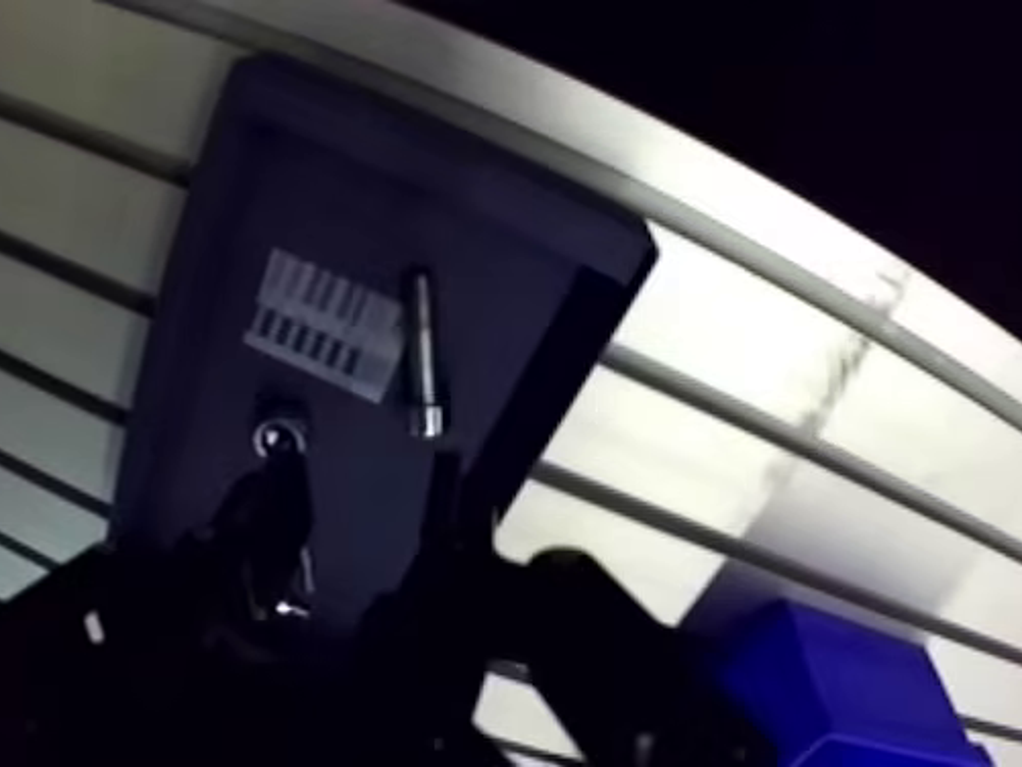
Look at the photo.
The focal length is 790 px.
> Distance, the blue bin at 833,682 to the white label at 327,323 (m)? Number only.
0.218
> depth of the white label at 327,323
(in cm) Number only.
24.2
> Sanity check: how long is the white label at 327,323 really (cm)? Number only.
4.9
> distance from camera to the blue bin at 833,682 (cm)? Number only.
25.7
